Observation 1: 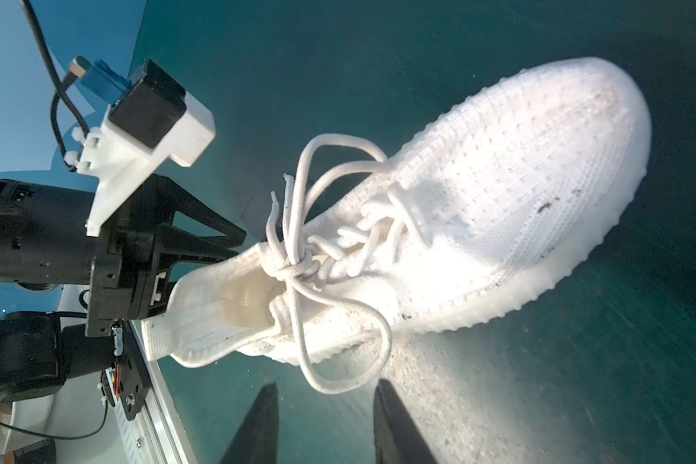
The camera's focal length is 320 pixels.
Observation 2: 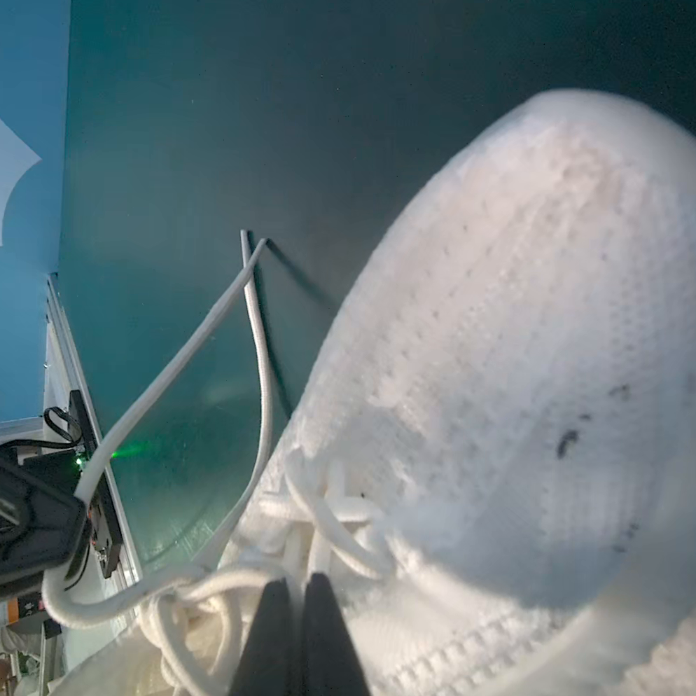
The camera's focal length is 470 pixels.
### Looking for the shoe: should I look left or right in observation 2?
right

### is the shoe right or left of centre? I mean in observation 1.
right

